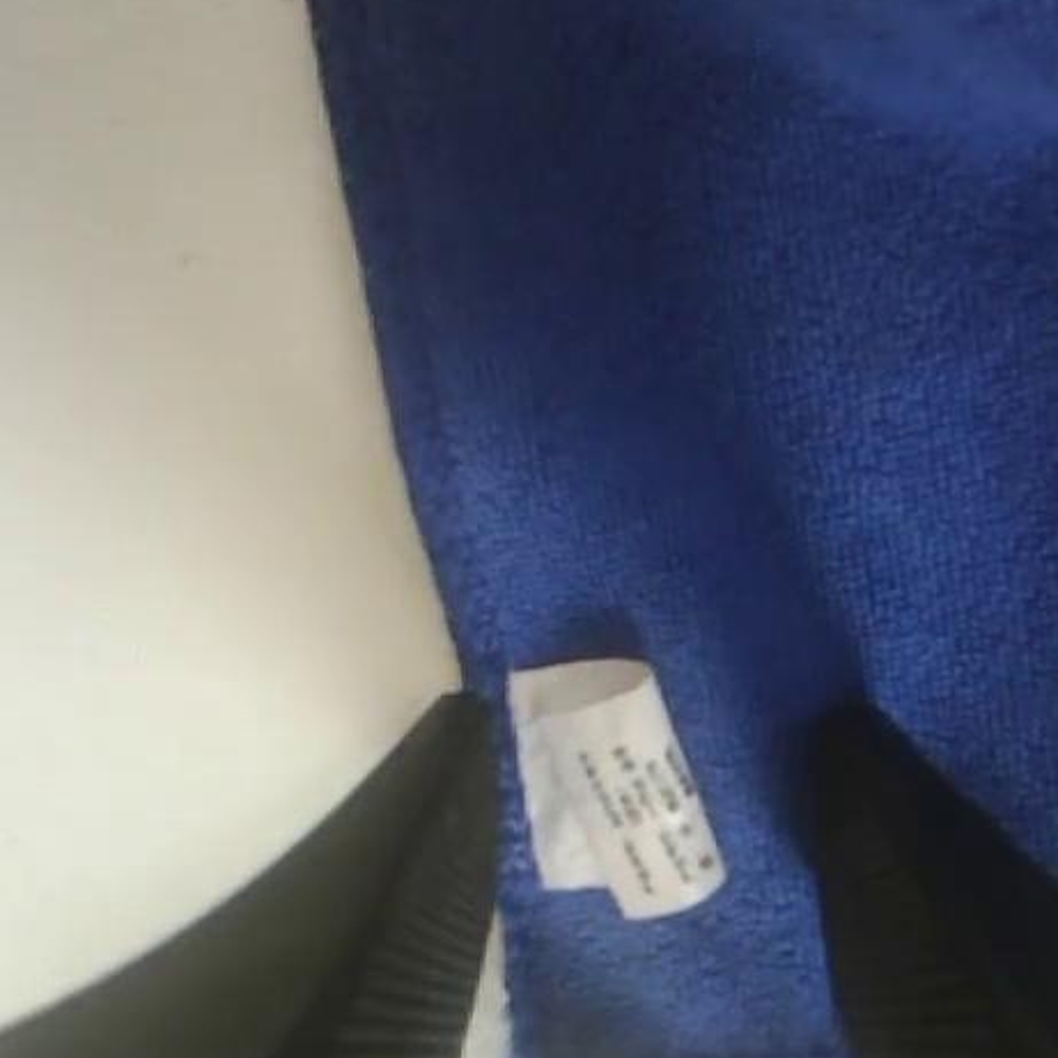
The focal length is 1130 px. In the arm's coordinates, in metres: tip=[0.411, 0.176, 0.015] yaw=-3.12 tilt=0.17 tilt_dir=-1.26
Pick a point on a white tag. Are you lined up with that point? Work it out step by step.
White tag: pixel (618, 820)
Going straight down, the gripper lands at: (653, 787)
Offset right in the image ≈ -0.003 m
Offset up in the image ≈ -0.001 m
Image right, in the arm's axes = (cos(yaw), sin(yaw)) = (cos(-3.12), sin(-3.12)) = (-1.000, -0.022)
Image up, in the arm's axes = (-sin(yaw), cos(yaw)) = (0.022, -1.000)
Move = offset right × image right + offset up × image up = -0.003 × (-1.000, -0.022) + (-0.001) × (0.022, -1.000) = (0.003, 0.001) m
Target = tip + move = (0.411, 0.176) + (0.003, 0.001) = (0.414, 0.177) m
Length of the move = √(0.003² + 0.001²) = 0.003 m
Lined up (within 0.02 m)? 0.003 < 0.02, so yes
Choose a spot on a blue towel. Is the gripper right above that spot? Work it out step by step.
Blue towel: pixel (903, 345)
Going straight down, the gripper lands at: (653, 787)
Offset right in the image ≈ 0.024 m
Offset up in the image ≈ 0.047 m
Image right, in the arm's axes = (cos(yaw), sin(yaw)) = (cos(-3.12), sin(-3.12)) = (-1.000, -0.022)
Image up, in the arm's axes = (-sin(yaw), cos(yaw)) = (0.022, -1.000)
Move = offset right × image right + offset up × image up = 0.024 × (-1.000, -0.022) + 0.047 × (0.022, -1.000) = (-0.023, -0.048) m
Target = tip + move = (0.411, 0.176) + (-0.023, -0.048) = (0.388, 0.128) m
Length of the move = √((-0.023)² + (-0.048)²) = 0.053 m
Lined up (within 0.02 m)? 0.053 ≥ 0.02, so no
